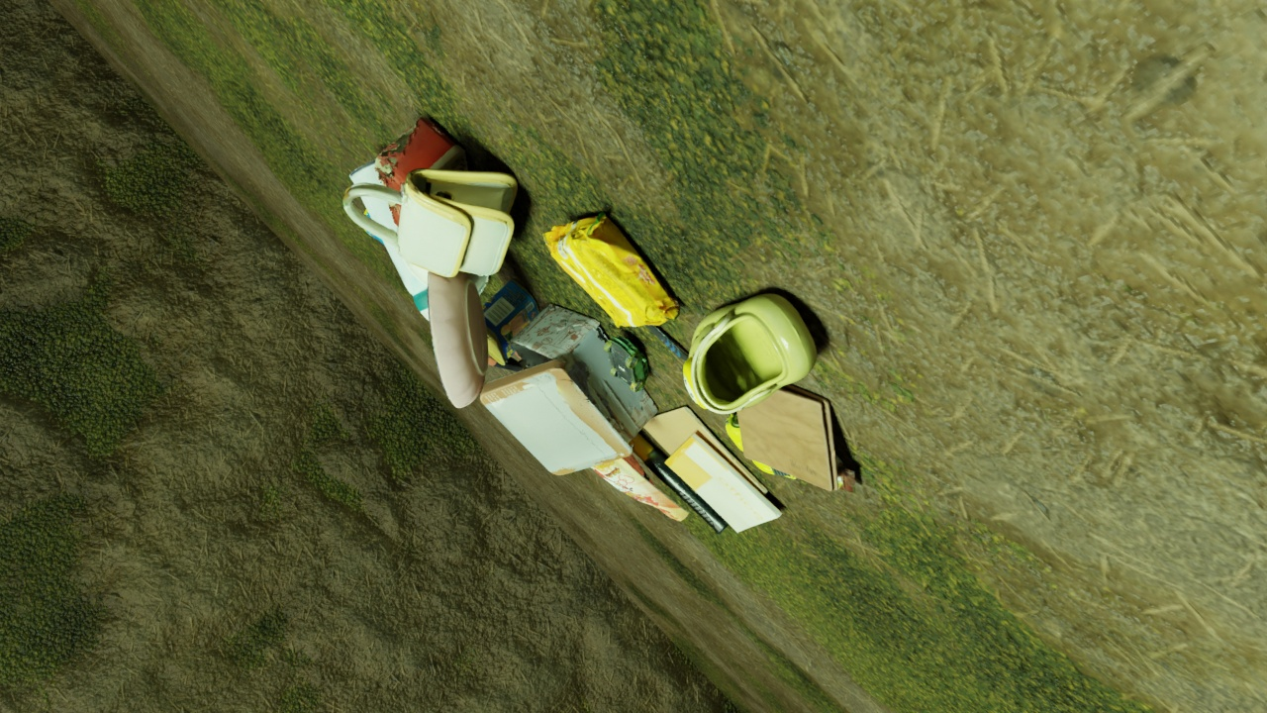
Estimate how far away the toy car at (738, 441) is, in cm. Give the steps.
Edge pixels: (731, 414), (793, 479)
True size across the view: about 9.6 cm
Apparent size = sqrt((793 - 731)^2 + (479 - 414)^2) = 90 px
Focal length: about 910 px
Distance from the camera = focal length * true size / apparent size = 910 * 9.6 / 90 = 97.1 cm
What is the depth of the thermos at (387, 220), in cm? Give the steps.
Edge pixels: (360, 167), (428, 319)
True size across the view: about 22.9 cm
Apparent size = sqrt((428 - 360)^2 + (319 - 167)^2) = 167 px
Distance from the camera = focal length * true size / apparent size = 910 * 22.9 / 167 = 124.8 cm
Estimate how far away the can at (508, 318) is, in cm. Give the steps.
Edge pixels: (520, 285), (491, 358)
True size across the view: about 11.0 cm
Apparent size = sqrt((520 - 491)^2 + (358 - 285)^2) = 79 px
Distance from the camera = focal length * true size / apparent size = 910 * 11.0 / 79 = 126.7 cm
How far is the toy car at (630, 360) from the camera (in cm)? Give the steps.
Edge pixels: (630, 340), (630, 389)
True size across the view: about 5.9 cm
Apparent size = 389 - 340 = 49 px
Distance from the camera = focal length * true size / apparent size = 910 * 5.9 / 49 = 109.6 cm
